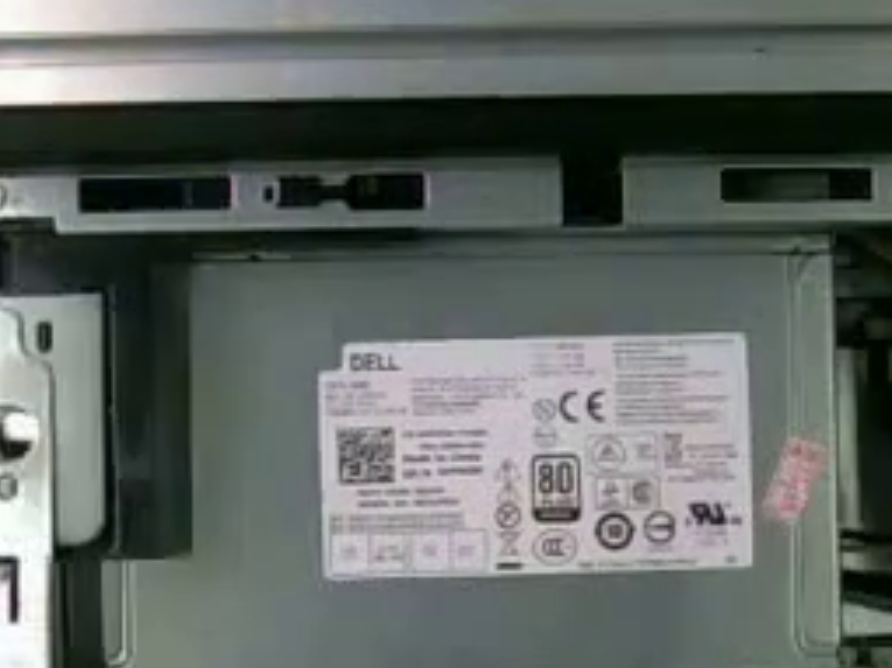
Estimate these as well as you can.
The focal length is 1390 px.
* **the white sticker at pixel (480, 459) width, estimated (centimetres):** 4.2
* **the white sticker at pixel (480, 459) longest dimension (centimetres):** 7.7
